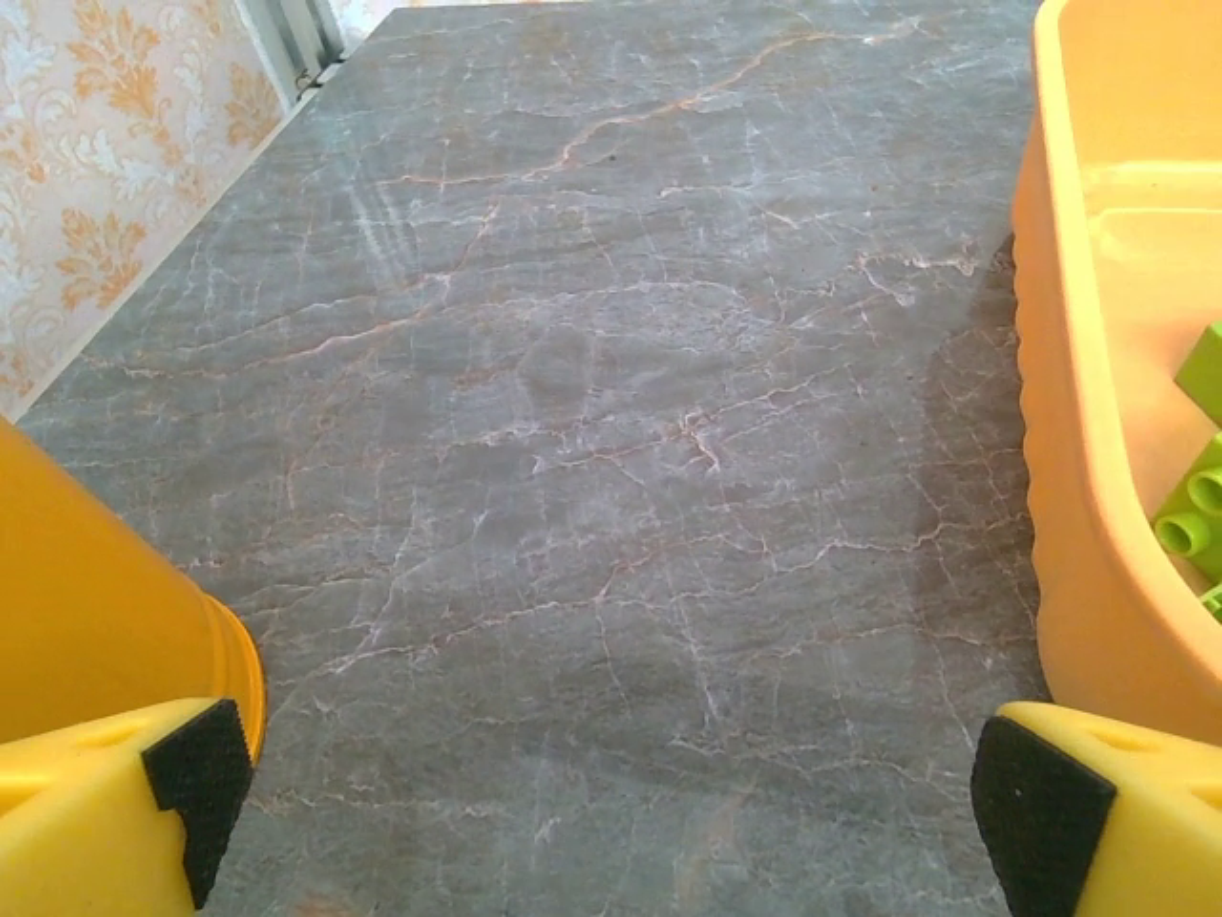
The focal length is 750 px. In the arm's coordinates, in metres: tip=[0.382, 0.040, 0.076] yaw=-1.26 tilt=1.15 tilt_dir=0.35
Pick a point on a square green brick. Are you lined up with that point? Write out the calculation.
Square green brick: pixel (1198, 377)
Going straight down, the gripper lands at: (642, 859)
Offset right in the image ~ 0.145 m
Offset up in the image ~ 0.104 m
Image right, in the arm's axes = (cos(yaw), sin(yaw)) = (cos(-1.26), sin(-1.26)) = (0.306, -0.952)
Image up, in the arm's axes = (-sin(yaw), cos(yaw)) = (0.952, 0.306)
Move = offset right * image right + offset up * image up = 0.145 * (0.306, -0.952) + 0.104 * (0.952, 0.306) = (0.143, -0.106) m
New position = tip + move = (0.382, 0.040) + (0.143, -0.106) = (0.525, -0.066) m
Distance to move = sqrt(0.143**2 + (-0.106)**2) = 0.178 m
Lined up (within 0.02 m)? 0.178 >= 0.02, so no
